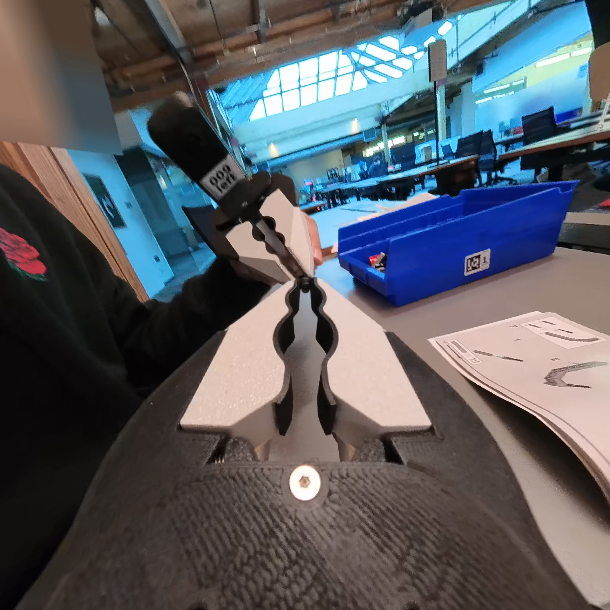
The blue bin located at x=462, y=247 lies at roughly 352 millimeters from the camera.
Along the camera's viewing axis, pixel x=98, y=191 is 3941 millimeters out.
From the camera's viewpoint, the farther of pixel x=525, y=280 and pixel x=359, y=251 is pixel x=359, y=251.
